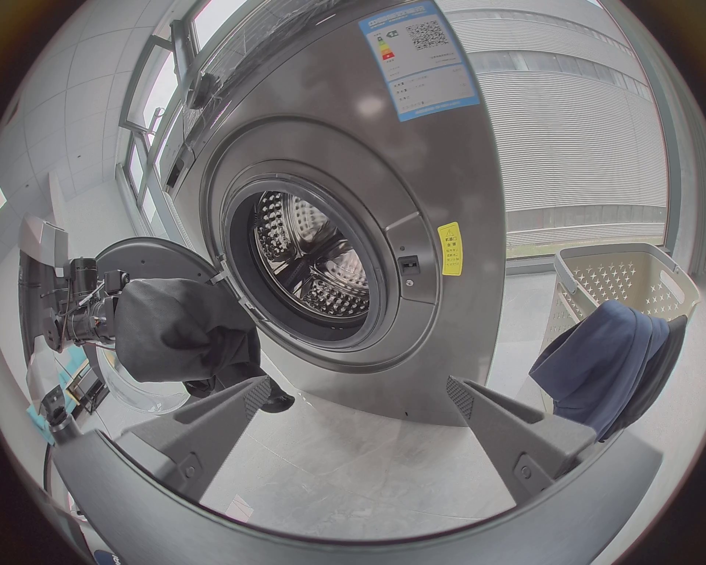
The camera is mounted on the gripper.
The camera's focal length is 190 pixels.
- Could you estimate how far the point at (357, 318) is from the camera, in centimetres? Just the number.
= 38.6
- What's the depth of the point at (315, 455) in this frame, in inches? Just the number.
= 16.6
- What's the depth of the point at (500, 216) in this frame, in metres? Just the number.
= 0.135
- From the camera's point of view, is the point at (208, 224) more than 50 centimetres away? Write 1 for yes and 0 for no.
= 0
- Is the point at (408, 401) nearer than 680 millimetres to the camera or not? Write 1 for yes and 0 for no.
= 1
